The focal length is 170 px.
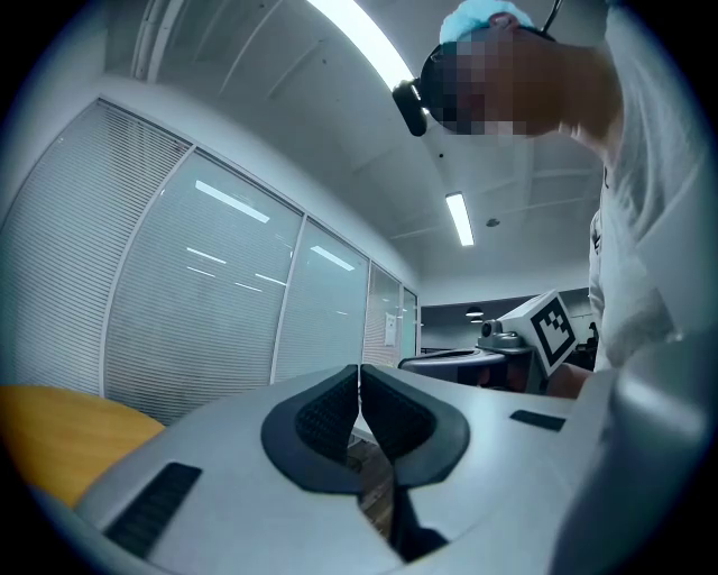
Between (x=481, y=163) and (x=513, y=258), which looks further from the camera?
(x=513, y=258)

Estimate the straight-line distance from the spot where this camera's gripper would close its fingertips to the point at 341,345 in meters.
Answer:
1.651

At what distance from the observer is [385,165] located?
6.827 feet

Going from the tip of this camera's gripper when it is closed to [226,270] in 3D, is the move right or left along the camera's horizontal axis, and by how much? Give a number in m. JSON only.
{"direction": "left", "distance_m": 0.853}

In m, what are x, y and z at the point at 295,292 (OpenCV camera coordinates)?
(-0.511, 0.048, 1.323)

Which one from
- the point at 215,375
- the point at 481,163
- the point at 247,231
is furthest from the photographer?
the point at 481,163

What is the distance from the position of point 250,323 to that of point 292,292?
401 millimetres

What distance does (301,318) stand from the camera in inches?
52.67

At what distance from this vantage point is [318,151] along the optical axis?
65.16 inches

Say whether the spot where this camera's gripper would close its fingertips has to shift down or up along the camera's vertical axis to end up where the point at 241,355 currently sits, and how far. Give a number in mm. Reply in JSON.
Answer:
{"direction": "down", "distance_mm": 398}

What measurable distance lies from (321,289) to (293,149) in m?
1.454

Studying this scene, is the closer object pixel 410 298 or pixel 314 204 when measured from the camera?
pixel 314 204

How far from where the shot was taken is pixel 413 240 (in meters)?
3.613

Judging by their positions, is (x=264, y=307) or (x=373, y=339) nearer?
(x=264, y=307)

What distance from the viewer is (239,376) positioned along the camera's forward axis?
2.941ft

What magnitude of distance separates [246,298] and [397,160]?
7.957 ft

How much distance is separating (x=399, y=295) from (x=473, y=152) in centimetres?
251.4

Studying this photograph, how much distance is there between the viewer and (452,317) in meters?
6.358

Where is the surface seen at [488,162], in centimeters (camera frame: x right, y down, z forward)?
(187.7, -180.1, 176.1)

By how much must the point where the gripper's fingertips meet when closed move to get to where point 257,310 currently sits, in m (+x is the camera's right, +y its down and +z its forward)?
(-0.707, 0.112, 0.955)

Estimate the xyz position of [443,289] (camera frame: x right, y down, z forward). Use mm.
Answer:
(1877, 57, 3514)

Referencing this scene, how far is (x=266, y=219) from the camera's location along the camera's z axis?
3.823ft

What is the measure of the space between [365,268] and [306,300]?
3.127 ft

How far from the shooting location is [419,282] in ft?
12.454

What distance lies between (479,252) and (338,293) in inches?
129.73

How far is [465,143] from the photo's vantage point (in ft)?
5.335

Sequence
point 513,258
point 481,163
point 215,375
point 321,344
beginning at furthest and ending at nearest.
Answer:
point 513,258 → point 481,163 → point 321,344 → point 215,375
